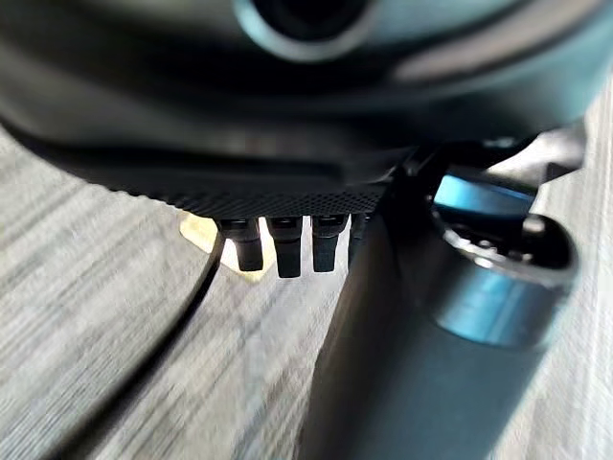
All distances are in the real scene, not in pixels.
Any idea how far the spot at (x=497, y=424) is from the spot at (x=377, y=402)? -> 2.7 centimetres
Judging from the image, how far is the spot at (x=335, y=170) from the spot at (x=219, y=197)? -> 3.3 centimetres
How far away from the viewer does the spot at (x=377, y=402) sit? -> 6.9 centimetres
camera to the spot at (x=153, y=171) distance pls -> 6.1 centimetres
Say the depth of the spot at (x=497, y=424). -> 6.6 centimetres
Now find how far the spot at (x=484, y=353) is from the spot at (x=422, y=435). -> 2.7 centimetres
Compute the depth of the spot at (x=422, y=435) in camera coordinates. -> 6.6 centimetres
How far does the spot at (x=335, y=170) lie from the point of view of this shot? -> 6.3 centimetres
